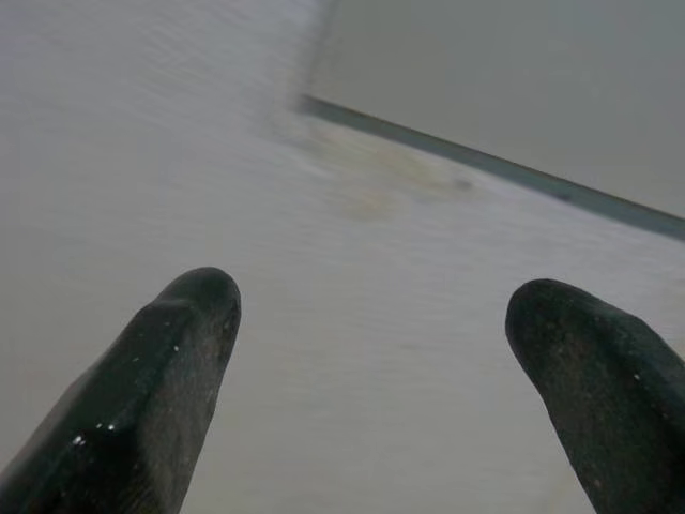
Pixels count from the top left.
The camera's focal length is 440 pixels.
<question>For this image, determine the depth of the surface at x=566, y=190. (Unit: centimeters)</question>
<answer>Roughly 24.3 cm.</answer>
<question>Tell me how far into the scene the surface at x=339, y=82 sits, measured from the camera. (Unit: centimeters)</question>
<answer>Roughly 21.7 cm.</answer>
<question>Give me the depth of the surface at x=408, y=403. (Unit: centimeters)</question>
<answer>32.2 cm.</answer>
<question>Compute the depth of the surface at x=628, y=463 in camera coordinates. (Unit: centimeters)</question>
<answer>That's 6.4 cm.</answer>
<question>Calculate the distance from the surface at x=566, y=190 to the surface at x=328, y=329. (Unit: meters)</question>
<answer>About 0.168 m apart.</answer>
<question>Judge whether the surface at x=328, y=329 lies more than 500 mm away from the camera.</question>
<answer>No.</answer>
